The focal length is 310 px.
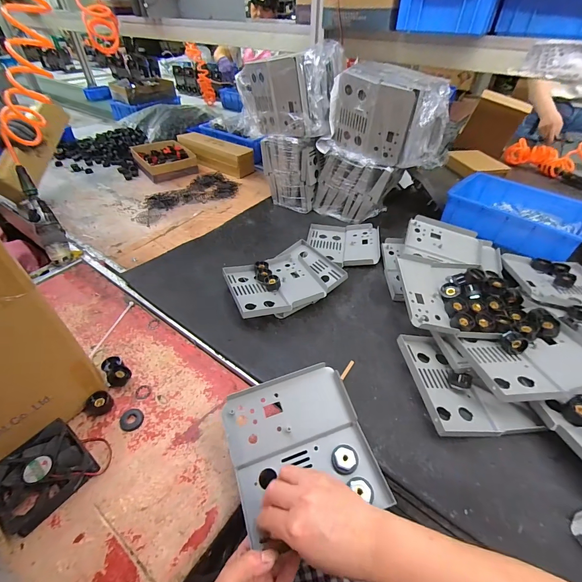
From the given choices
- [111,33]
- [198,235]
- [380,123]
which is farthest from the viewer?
[111,33]

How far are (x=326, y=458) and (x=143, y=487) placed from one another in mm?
236

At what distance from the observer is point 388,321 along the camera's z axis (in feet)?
1.826

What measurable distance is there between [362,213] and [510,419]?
55.3cm

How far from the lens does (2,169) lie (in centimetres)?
82.0

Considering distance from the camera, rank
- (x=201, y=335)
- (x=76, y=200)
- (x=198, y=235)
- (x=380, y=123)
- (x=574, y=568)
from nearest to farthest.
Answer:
(x=574, y=568) → (x=201, y=335) → (x=380, y=123) → (x=198, y=235) → (x=76, y=200)

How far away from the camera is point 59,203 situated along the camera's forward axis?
2.900 ft

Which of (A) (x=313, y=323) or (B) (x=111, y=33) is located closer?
(A) (x=313, y=323)

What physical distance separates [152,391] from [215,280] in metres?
0.248

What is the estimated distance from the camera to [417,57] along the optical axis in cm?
70.8

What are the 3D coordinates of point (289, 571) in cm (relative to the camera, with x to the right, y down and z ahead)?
(-0.2, 28.5, 31.5)

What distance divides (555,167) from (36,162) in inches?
64.49

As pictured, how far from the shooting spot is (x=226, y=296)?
0.613 m

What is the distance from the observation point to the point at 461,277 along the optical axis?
53.9cm

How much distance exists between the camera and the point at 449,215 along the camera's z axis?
78.7 cm

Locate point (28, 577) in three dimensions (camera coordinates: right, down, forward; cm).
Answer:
(-28.8, 31.4, 33.6)

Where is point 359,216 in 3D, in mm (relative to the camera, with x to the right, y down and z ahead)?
(181, -197, 819)

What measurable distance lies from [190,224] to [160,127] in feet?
2.114

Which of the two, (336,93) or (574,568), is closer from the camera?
(574,568)

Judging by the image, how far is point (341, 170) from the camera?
2.531ft

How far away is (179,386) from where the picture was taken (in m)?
0.488

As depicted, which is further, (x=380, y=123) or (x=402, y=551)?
(x=380, y=123)

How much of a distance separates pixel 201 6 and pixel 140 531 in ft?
5.077
